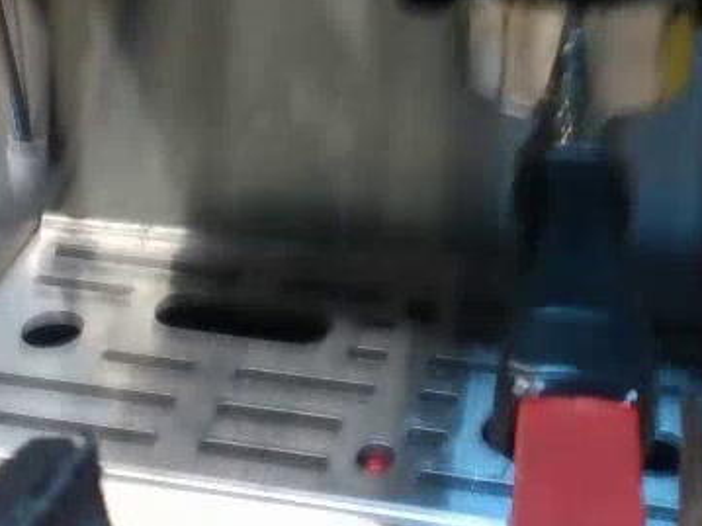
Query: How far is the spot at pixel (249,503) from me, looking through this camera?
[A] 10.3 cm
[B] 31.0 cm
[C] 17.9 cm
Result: B
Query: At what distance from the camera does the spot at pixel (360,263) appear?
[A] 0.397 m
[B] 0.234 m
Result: A
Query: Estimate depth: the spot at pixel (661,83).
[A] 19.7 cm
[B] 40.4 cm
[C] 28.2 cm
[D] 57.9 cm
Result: C
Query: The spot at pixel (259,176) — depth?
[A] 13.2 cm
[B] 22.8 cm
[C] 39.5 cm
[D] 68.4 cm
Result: C
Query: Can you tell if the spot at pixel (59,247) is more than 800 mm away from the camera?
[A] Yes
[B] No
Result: B
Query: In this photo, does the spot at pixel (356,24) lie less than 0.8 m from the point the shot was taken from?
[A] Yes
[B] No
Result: A
